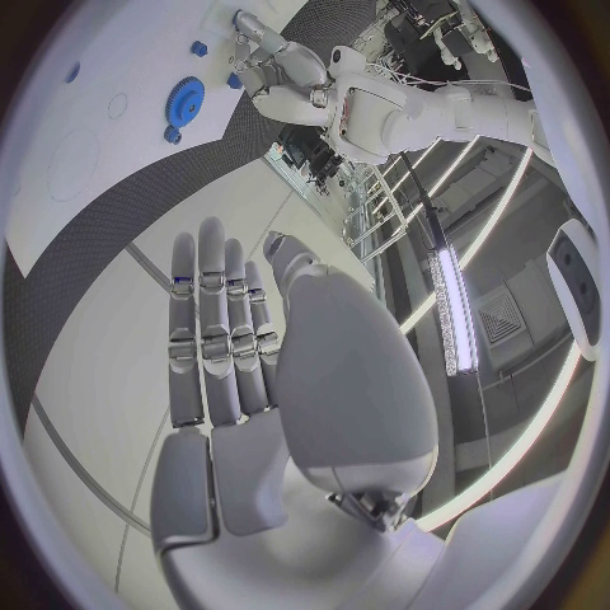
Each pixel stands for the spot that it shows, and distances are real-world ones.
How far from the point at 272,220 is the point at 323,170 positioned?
104.3 centimetres

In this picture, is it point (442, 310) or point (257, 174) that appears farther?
point (257, 174)

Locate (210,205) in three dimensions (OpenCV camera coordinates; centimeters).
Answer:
(-63.0, -57.2, 105.7)

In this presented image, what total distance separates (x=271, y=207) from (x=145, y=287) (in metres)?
1.00

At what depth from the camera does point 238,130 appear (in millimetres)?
314

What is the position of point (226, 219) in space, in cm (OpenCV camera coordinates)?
(-50.6, -48.5, 109.5)

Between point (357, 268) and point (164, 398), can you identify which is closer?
point (164, 398)

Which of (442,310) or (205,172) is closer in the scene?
(205,172)

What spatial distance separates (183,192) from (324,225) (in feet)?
3.74

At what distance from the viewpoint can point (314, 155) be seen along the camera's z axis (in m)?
1.56

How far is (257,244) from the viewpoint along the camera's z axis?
1158mm

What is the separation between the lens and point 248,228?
1151 millimetres

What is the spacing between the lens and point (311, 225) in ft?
4.20

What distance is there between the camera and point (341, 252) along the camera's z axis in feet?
4.37

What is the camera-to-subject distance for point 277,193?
1.23 metres

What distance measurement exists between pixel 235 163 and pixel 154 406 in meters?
1.10

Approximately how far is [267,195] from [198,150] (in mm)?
1054

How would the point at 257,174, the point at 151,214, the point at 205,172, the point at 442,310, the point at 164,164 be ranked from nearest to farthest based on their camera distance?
1. the point at 164,164
2. the point at 151,214
3. the point at 205,172
4. the point at 442,310
5. the point at 257,174

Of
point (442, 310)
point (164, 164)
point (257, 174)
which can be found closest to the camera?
point (164, 164)

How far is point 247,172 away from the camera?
115.9 centimetres

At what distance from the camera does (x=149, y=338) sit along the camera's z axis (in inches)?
31.77

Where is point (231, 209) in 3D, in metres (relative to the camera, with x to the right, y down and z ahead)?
(-0.480, -0.554, 1.112)

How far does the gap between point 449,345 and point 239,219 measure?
129.9cm
